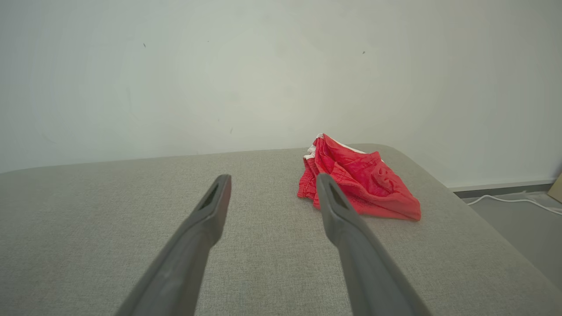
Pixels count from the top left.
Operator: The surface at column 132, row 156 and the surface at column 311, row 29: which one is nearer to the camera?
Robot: surface at column 311, row 29
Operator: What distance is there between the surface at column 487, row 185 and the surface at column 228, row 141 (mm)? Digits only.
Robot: 984
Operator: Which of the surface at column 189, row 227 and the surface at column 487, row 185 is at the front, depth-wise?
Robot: surface at column 189, row 227
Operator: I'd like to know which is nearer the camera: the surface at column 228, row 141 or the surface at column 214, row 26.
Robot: surface at column 214, row 26
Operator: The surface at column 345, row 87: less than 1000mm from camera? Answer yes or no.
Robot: Yes.
